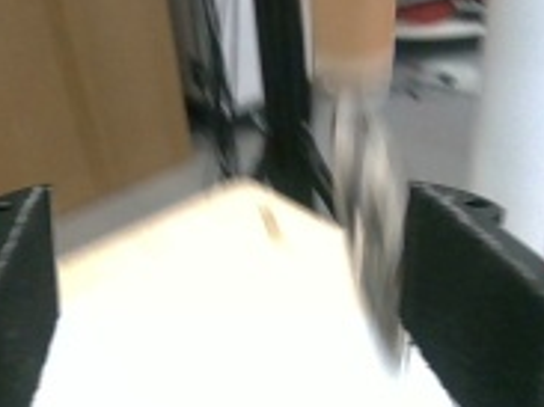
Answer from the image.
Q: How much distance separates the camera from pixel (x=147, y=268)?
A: 23.5 inches.
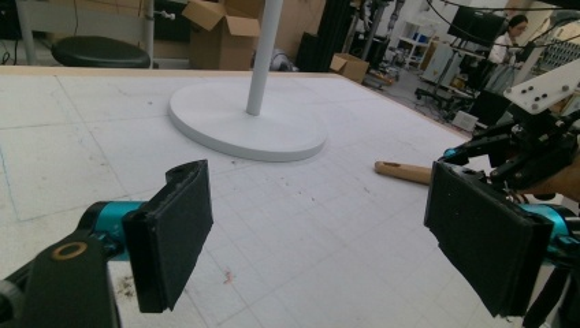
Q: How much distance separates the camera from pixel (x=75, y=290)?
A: 1.9 inches.
